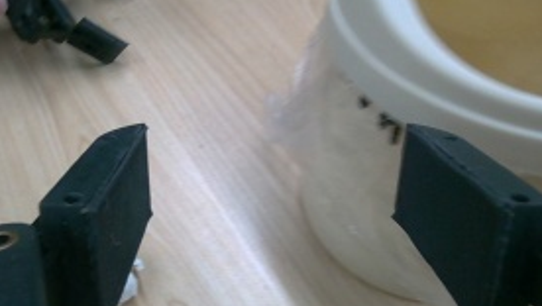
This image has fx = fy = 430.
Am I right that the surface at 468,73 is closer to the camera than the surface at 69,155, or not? yes
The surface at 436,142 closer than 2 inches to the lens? no
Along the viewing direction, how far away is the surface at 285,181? 10.7 inches, roughly.
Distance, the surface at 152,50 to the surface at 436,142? Roughly 11.5 inches.
